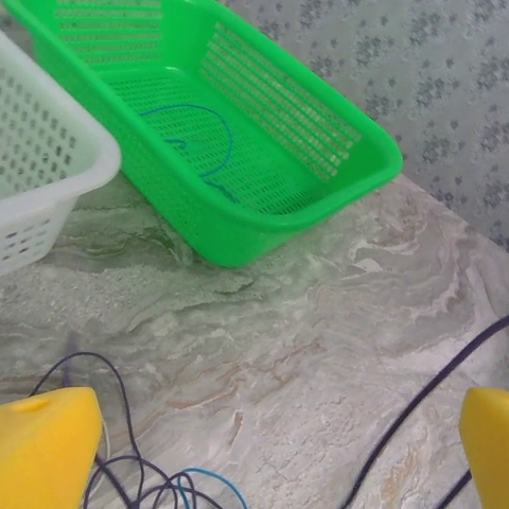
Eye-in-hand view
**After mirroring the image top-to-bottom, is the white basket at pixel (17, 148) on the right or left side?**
left

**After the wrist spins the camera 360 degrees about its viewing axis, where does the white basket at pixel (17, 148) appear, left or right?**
left

